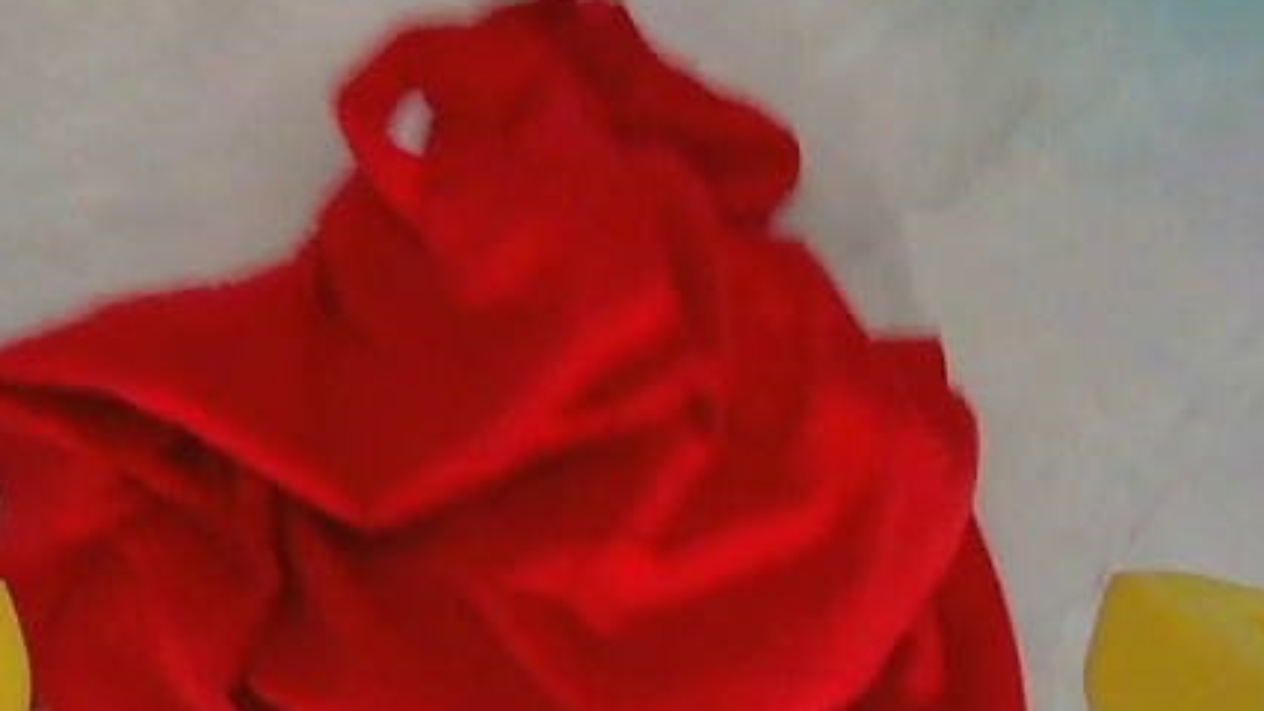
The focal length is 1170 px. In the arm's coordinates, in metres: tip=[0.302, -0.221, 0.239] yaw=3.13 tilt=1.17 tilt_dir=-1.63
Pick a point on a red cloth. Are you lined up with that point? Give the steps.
Red cloth: pixel (439, 534)
Going straight down, the gripper lands: below the image
Gap right in the image: about -0.006 m
Gap up in the image: about 0.089 m
Image right, in the arm's axes = (cos(yaw), sin(yaw)) = (cos(3.13), sin(3.13)) = (-1.000, 0.012)
Image up, in the arm's axes = (-sin(yaw), cos(yaw)) = (-0.012, -1.000)
Move = gap right * image right + gap up * image up = -0.006 * (-1.000, 0.012) + 0.089 * (-0.012, -1.000) = (0.005, -0.089) m
New position = tip + move = (0.302, -0.221) + (0.005, -0.089) = (0.307, -0.310) m
Length of the move = sqrt(0.005^2 + (-0.089)^2) = 0.089 m
Lined up (within 0.02 m)? 0.089 >= 0.02, so no
